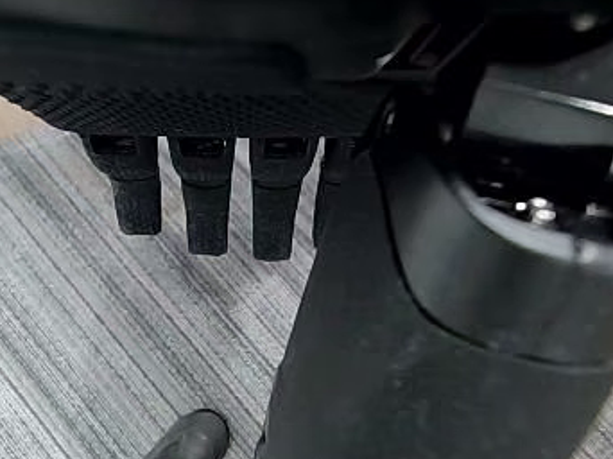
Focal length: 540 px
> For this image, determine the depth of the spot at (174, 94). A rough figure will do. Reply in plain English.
Maybe 74 mm.
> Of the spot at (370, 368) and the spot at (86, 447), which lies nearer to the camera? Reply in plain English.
It's the spot at (370, 368).
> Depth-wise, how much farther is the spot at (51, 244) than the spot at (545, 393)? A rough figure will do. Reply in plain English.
526 mm more distance.
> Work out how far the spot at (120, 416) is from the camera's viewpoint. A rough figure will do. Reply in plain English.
The spot at (120, 416) sits about 549 mm away.
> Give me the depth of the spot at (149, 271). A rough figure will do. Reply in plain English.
Maybe 592 mm.
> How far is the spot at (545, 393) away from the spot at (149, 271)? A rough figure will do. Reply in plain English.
Straight line: 571 mm.
